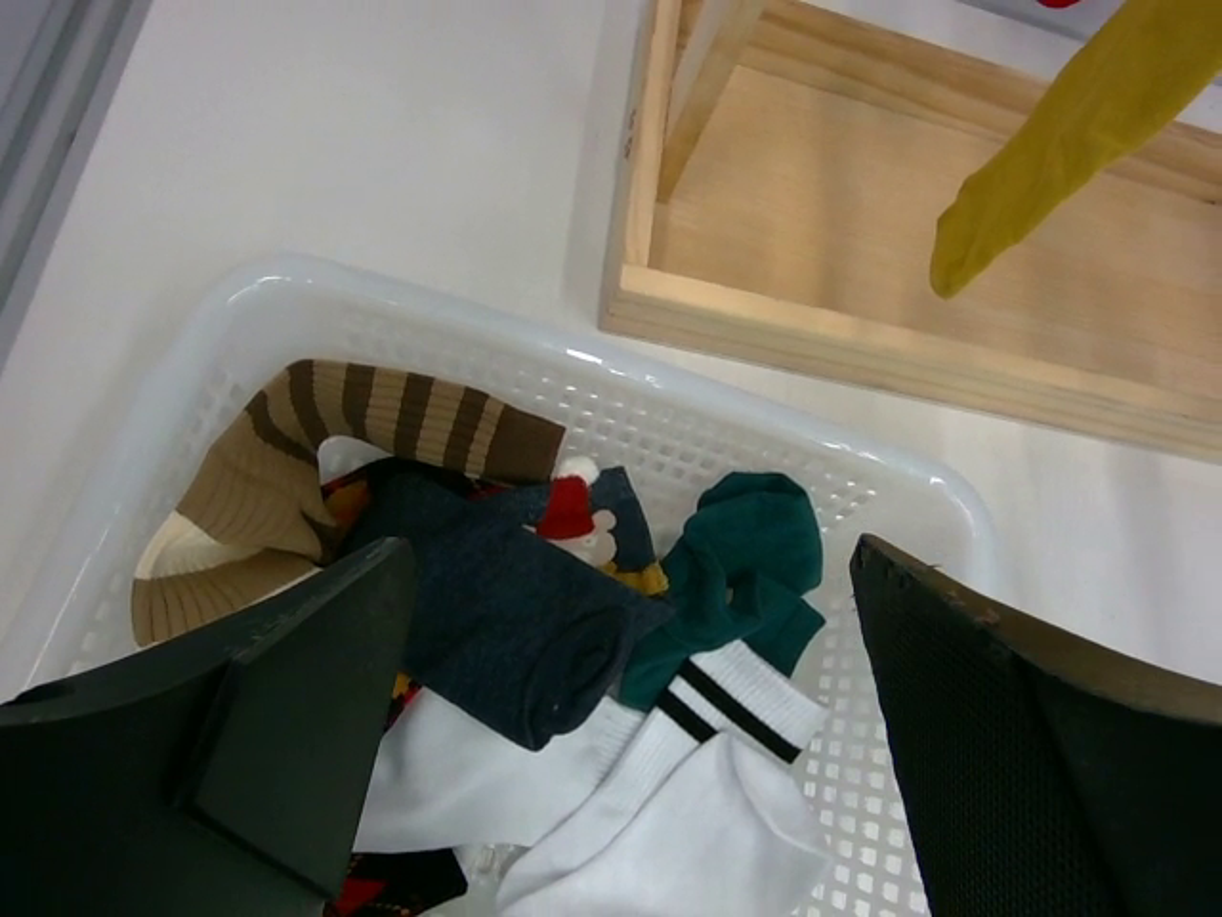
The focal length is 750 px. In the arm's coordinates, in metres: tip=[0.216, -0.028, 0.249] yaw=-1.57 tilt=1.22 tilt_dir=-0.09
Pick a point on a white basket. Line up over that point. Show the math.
White basket: at (680, 428)
Spot straight below the gripper: (529, 639)
Offset right in the picture ≈ 0.061 m
Offset up in the picture ≈ 0.091 m
Picture right, in the arm's axes = (cos(yaw), sin(yaw)) = (cos(-1.57), sin(-1.57)) = (0.001, -1.000)
Picture up, in the arm's axes = (-sin(yaw), cos(yaw)) = (1.000, 0.001)
Move = offset right × picture right + offset up × picture up = 0.061 × (0.001, -1.000) + 0.091 × (1.000, 0.001) = (0.091, -0.061) m
New position = tip + move = (0.216, -0.028) + (0.091, -0.061) = (0.307, -0.089) m
Length of the move = √(0.091² + (-0.061)²) = 0.110 m
Lined up to begin with (within 0.02 m)? 0.110 ≥ 0.02, so no
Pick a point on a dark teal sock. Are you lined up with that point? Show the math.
Dark teal sock: at (745, 562)
Spot straight below the gripper: (529, 639)
Offset right in the picture ≈ 0.105 m
Offset up in the picture ≈ 0.041 m
Picture right, in the arm's axes = (cos(yaw), sin(yaw)) = (cos(-1.57), sin(-1.57)) = (0.001, -1.000)
Picture up, in the arm's axes = (-sin(yaw), cos(yaw)) = (1.000, 0.001)
Move = offset right × picture right + offset up × picture up = 0.105 × (0.001, -1.000) + 0.041 × (1.000, 0.001) = (0.041, -0.105) m
New position = tip + move = (0.216, -0.028) + (0.041, -0.105) = (0.257, -0.133) m
Length of the move = √(0.041² + (-0.105)²) = 0.113 m
Lined up (within 0.02 m)? 0.113 ≥ 0.02, so no
